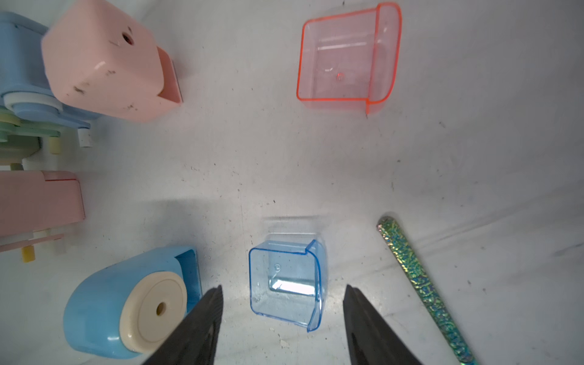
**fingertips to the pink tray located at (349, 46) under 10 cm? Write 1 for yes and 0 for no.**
0

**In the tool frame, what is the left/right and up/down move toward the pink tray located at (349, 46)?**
right: 5.1 cm; up: 10.5 cm

